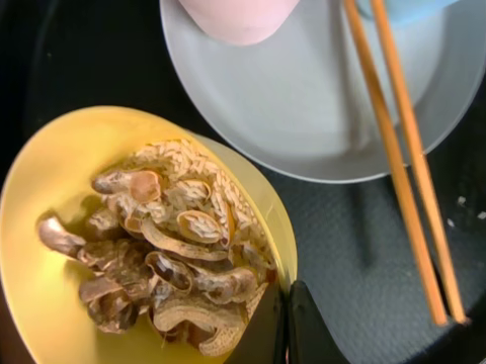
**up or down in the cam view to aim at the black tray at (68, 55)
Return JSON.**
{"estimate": "up"}

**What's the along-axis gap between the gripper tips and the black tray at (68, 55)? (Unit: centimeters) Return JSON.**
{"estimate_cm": 11.7}

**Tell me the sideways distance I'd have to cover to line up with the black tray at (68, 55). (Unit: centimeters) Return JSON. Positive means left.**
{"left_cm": 11.9}

